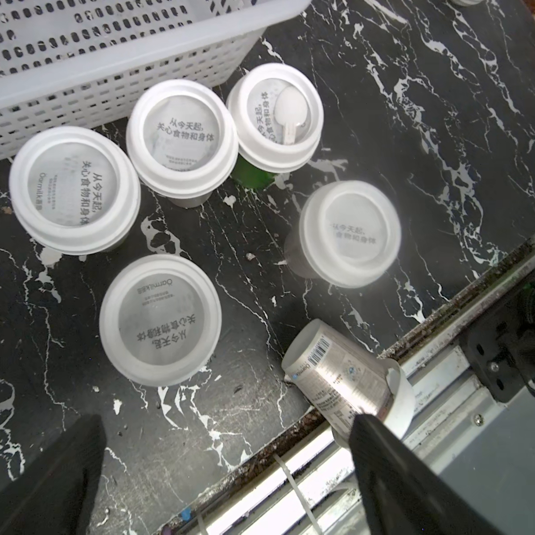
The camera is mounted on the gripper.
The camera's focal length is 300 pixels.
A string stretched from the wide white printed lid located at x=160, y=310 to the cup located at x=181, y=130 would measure 11.1 centimeters.
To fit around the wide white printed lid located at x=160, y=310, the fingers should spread 7.0 centimeters.
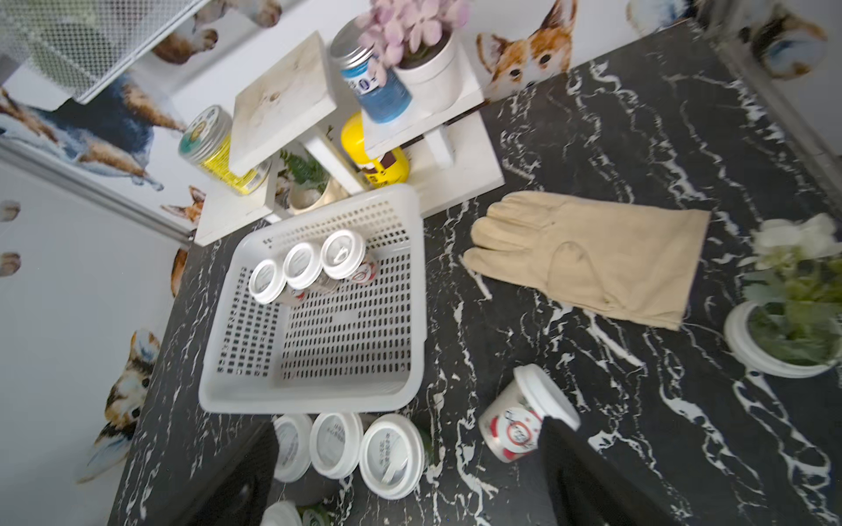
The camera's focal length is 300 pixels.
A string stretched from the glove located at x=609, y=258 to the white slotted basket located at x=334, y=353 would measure 39.8 centimeters.
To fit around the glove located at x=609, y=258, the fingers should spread 13.3 centimeters.
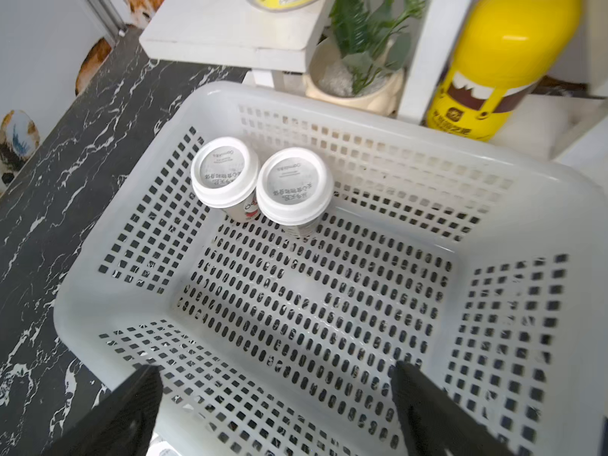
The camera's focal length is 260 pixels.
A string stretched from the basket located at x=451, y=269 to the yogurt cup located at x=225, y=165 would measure 24.7 centimeters.
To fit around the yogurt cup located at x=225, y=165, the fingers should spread 6.5 centimeters.
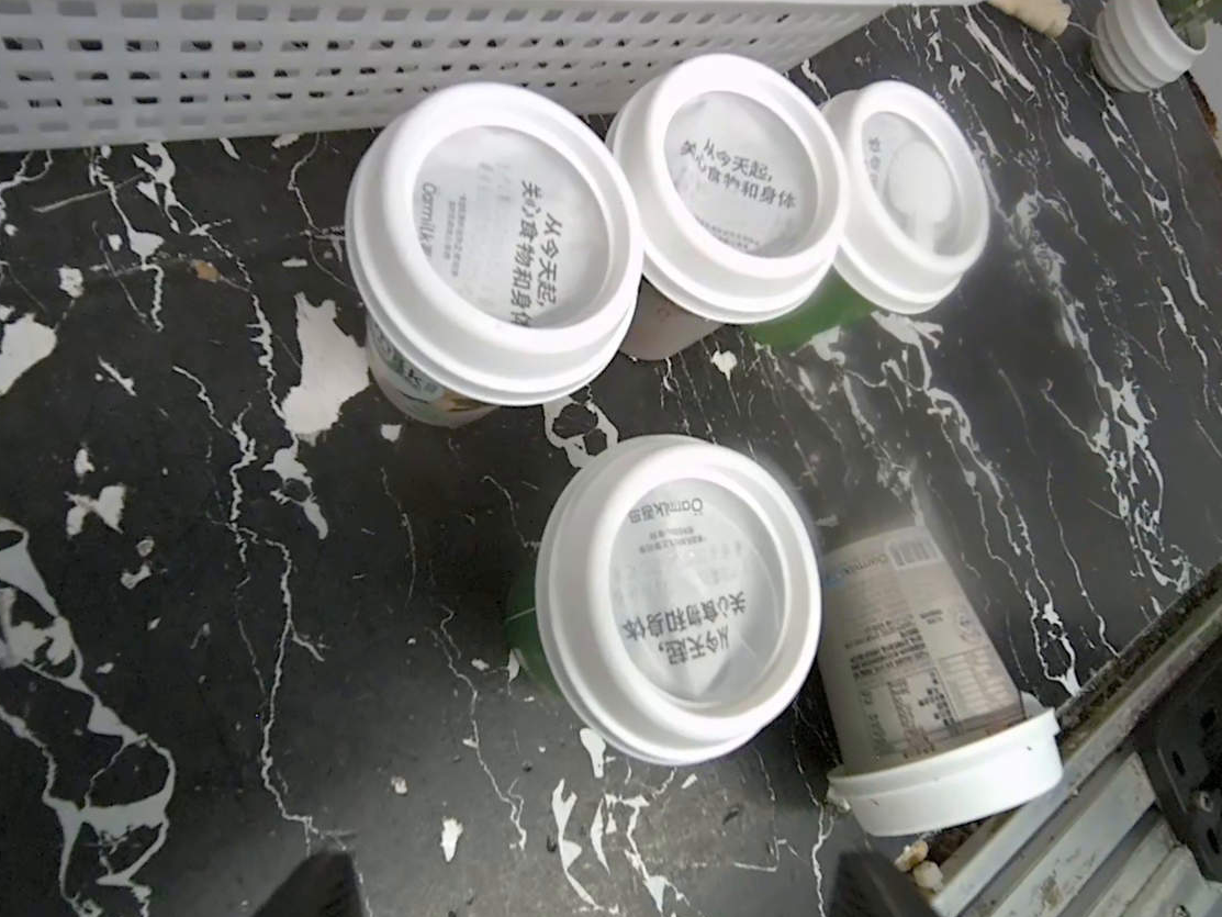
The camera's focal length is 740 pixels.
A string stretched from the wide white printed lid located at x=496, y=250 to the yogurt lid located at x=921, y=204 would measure 15.4 centimeters.
